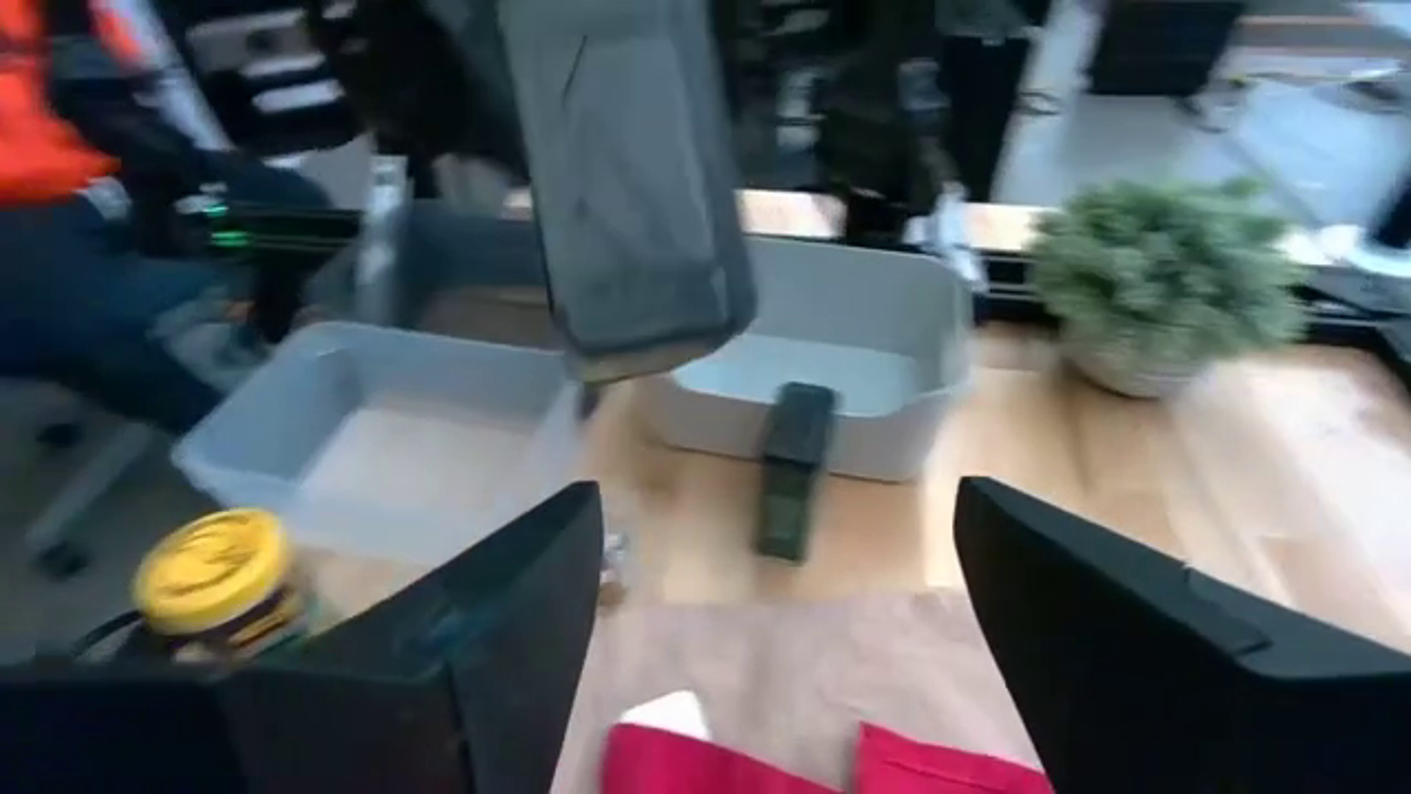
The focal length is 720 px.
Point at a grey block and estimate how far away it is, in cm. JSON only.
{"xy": [629, 188], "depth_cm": 10.4}
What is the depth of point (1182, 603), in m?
0.067
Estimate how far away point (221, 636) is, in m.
0.269
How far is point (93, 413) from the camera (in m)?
1.598
